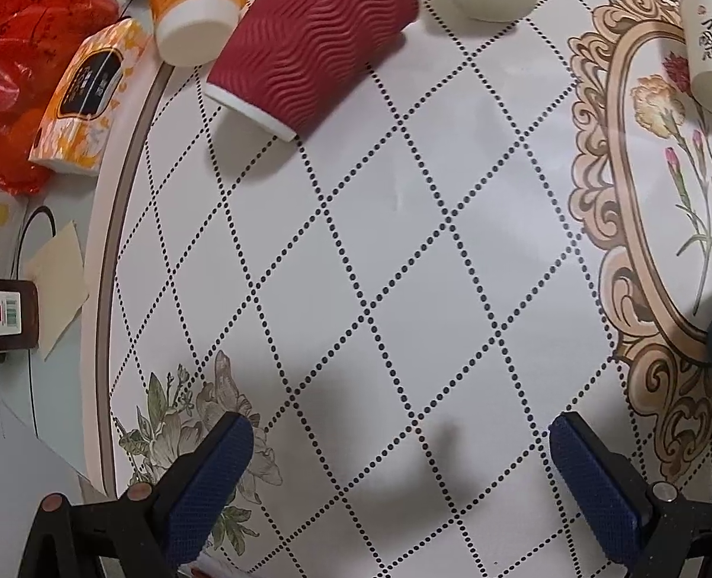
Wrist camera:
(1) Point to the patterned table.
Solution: x=397, y=260
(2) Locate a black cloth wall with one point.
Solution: There isn't a black cloth wall in this view.
